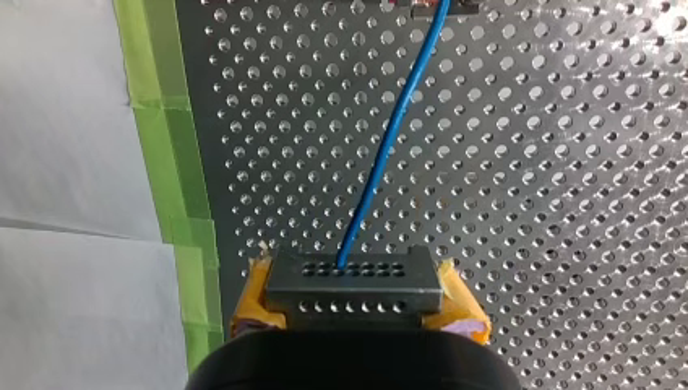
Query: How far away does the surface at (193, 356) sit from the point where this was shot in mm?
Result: Approximately 478 mm.
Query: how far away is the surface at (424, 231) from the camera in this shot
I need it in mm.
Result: Approximately 384 mm.
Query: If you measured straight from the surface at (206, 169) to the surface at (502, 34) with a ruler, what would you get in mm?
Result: Approximately 244 mm.
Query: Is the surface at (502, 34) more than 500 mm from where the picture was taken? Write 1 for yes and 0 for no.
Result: 0
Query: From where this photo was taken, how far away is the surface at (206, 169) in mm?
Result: Approximately 400 mm.
